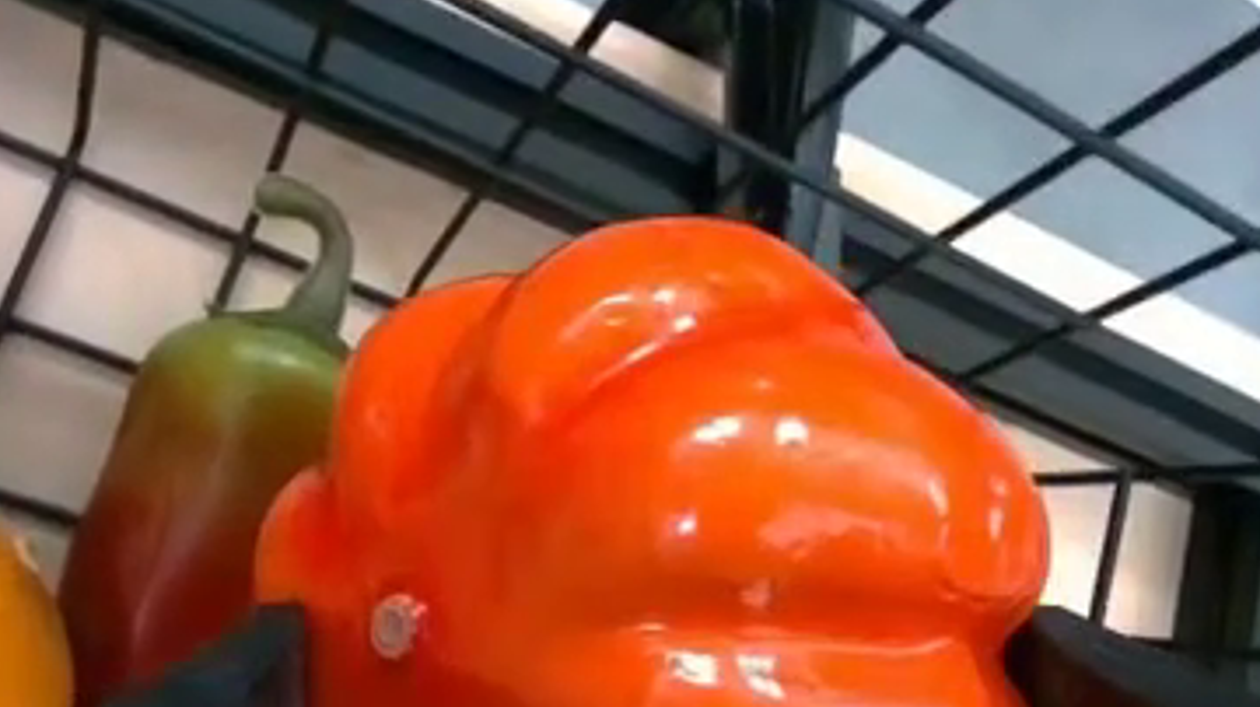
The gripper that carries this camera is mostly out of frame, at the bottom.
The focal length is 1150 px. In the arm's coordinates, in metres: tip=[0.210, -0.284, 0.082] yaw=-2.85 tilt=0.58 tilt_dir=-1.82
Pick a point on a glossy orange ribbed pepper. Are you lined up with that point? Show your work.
Glossy orange ribbed pepper: at (673, 638)
Where the gripper would land: (692, 667)
Gap right in the picture ≈ -0.011 m
Gap up in the picture ≈ 0.002 m
Picture right, in the arm's axes = (cos(yaw), sin(yaw)) = (cos(-2.85), sin(-2.85)) = (-0.958, -0.287)
Picture up, in the arm's axes = (-sin(yaw), cos(yaw)) = (0.287, -0.958)
Move = gap right · picture right + gap up · picture up = -0.011 · (-0.958, -0.287) + 0.002 · (0.287, -0.958) = (0.011, 0.001) m
Goal = tip + move = (0.210, -0.284) + (0.011, 0.001) = (0.221, -0.283) m
Distance to move = √(0.011² + 0.001²) = 0.011 m
Lined up (within 0.02 m)? 0.011 < 0.02, so yes
